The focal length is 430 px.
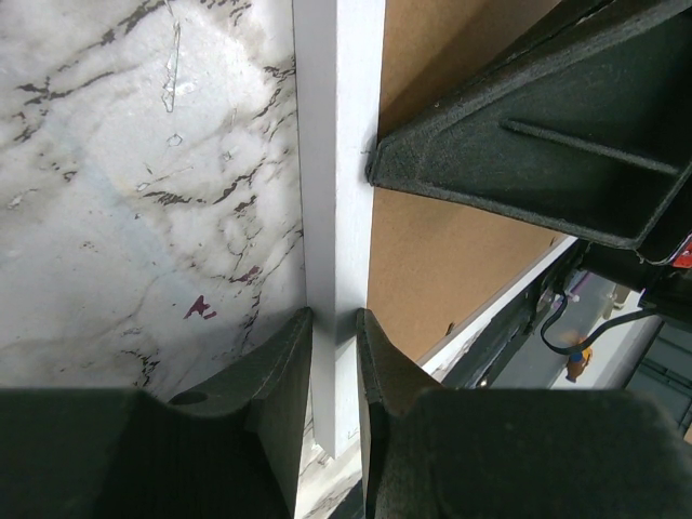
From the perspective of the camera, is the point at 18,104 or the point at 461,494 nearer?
the point at 461,494

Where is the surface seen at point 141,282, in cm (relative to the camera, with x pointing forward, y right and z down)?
(10.0, -5.0, 0.4)

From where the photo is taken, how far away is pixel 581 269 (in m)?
0.42

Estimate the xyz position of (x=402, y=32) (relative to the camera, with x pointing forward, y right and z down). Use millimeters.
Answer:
(114, 14, -63)

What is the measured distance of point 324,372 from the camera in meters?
0.16

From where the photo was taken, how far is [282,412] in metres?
0.10

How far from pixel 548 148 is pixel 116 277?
11.5cm

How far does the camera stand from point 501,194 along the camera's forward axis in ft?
0.40

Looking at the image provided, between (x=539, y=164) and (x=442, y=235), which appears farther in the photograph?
(x=442, y=235)

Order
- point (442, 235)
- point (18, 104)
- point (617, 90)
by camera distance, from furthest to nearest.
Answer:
point (442, 235), point (617, 90), point (18, 104)

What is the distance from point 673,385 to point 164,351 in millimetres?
2315

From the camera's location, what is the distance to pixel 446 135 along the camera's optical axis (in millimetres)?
110

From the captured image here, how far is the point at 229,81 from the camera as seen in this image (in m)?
0.09

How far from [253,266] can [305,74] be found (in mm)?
54

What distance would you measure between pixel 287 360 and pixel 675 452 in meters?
0.08

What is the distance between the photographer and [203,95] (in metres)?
0.09

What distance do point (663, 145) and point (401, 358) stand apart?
92mm

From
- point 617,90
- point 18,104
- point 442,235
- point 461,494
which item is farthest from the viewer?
point 442,235

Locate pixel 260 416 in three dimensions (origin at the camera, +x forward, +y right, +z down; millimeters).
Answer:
(71, -15, 26)

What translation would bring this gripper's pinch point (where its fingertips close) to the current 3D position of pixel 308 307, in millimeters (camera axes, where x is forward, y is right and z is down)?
(0, -8, -4)

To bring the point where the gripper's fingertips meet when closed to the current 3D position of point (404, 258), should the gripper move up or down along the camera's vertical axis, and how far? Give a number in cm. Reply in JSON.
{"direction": "up", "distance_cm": 2.1}

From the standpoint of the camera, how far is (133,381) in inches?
4.39

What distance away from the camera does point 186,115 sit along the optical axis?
0.295 feet

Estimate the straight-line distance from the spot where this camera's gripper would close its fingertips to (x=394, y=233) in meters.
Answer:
0.04

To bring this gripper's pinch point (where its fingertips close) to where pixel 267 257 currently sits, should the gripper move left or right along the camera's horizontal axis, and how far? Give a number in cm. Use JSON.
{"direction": "left", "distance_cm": 1.8}

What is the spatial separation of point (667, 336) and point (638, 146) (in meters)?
2.19
